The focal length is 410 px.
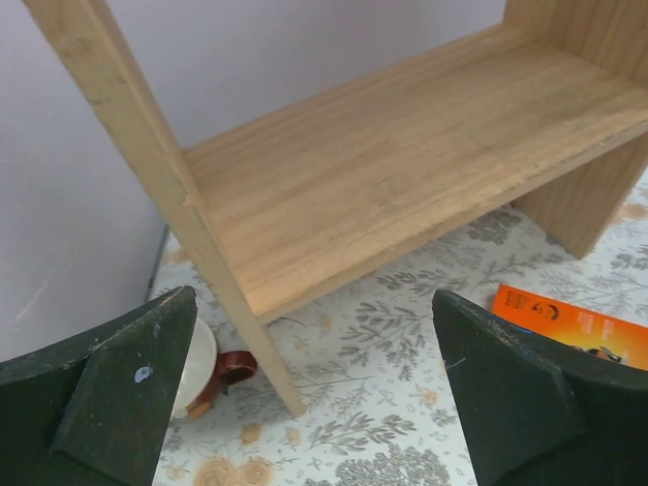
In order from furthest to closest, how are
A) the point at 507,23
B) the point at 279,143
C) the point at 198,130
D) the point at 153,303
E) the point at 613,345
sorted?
the point at 198,130, the point at 507,23, the point at 613,345, the point at 279,143, the point at 153,303

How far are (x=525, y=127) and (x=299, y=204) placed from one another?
0.195 meters

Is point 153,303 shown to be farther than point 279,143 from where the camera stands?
No

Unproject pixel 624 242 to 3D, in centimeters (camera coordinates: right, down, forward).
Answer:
(37.1, -0.1, 50.0)

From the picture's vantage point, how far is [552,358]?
0.271ft

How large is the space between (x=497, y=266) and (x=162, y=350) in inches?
18.26

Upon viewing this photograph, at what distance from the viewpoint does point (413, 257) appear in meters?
0.524

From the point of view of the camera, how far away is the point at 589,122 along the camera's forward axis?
1.066 feet

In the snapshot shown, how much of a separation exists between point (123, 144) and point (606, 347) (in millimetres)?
458

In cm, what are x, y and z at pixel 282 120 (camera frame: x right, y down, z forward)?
(-3.9, -11.4, 37.9)

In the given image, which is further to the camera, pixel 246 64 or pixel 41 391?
pixel 246 64

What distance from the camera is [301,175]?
0.329 m

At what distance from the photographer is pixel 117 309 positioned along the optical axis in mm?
512

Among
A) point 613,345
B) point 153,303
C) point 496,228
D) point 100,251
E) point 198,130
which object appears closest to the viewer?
point 153,303

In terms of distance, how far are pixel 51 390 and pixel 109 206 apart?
0.508m

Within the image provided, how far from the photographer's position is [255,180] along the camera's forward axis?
1.091ft

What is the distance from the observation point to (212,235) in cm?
19.3

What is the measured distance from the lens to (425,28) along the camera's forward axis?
1.744 ft

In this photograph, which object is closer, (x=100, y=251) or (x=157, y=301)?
(x=157, y=301)

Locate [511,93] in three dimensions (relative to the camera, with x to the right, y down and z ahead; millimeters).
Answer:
(165, -132, 360)

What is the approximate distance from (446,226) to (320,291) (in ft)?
0.328

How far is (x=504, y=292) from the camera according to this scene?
0.453 meters

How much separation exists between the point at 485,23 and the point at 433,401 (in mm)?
470
